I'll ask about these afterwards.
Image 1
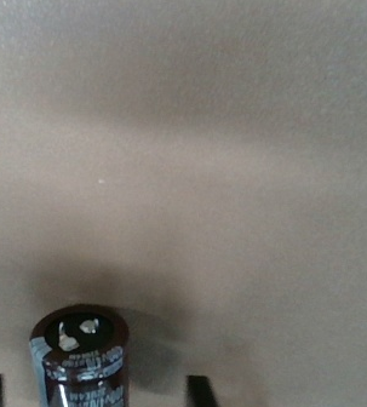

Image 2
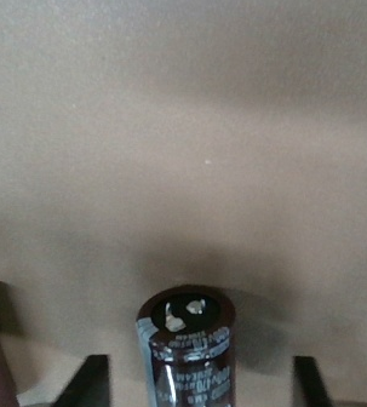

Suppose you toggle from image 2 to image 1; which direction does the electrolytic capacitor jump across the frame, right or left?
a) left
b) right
a)
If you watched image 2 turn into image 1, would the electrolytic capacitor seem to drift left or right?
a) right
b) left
b)
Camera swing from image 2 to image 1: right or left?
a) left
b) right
b)
